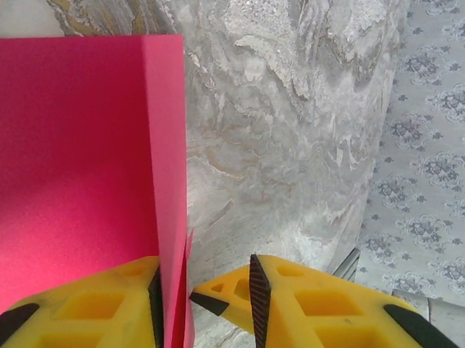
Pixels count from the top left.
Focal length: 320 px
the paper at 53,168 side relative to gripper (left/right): left
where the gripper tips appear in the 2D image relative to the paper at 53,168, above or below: below
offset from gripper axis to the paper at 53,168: 0.048 m left, 0.025 m up
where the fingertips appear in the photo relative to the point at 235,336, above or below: above
